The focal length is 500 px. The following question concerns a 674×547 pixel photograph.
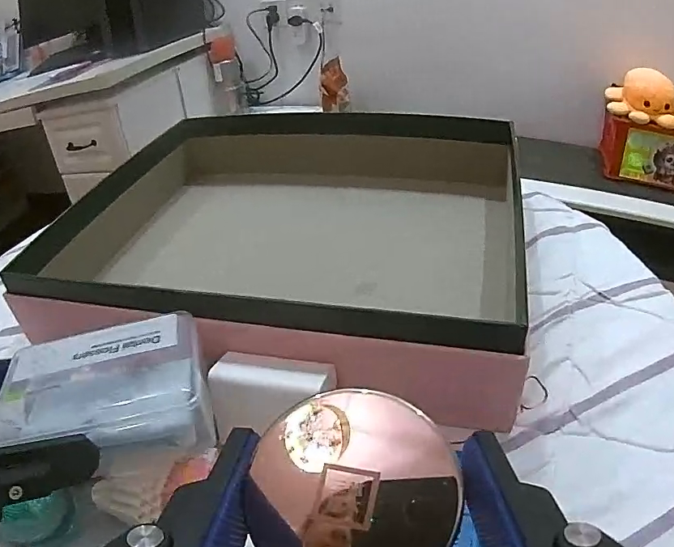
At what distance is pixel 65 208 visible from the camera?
7.186 feet

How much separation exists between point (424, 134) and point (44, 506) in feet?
1.139

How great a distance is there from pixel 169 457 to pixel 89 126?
1.187 metres

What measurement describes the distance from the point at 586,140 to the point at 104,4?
4.477 ft

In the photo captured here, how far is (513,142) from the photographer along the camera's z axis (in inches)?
12.96

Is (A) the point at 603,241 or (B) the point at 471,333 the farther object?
(A) the point at 603,241

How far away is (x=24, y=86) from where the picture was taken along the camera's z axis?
1.243m

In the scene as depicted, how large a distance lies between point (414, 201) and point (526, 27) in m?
1.061

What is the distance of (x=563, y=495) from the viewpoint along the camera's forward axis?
0.553 feet

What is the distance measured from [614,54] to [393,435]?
1.356 m

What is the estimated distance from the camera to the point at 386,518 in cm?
8.1

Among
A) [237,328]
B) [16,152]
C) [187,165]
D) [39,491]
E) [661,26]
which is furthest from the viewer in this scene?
[16,152]

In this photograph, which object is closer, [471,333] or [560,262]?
[471,333]

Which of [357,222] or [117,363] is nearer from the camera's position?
[117,363]

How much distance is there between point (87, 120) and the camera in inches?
43.17

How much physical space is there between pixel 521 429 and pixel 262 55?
4.804 ft

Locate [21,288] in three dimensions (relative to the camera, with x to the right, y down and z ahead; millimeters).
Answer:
(-178, 5, 242)

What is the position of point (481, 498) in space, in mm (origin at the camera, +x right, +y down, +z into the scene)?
(27, 42, 84)

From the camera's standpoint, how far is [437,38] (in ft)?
4.041

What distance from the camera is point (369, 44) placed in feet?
4.286

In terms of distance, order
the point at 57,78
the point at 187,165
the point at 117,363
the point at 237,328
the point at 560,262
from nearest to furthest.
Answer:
the point at 117,363
the point at 237,328
the point at 560,262
the point at 187,165
the point at 57,78

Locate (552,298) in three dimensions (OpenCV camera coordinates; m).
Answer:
(0.122, 0.013, 0.265)

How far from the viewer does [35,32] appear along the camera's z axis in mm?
1437
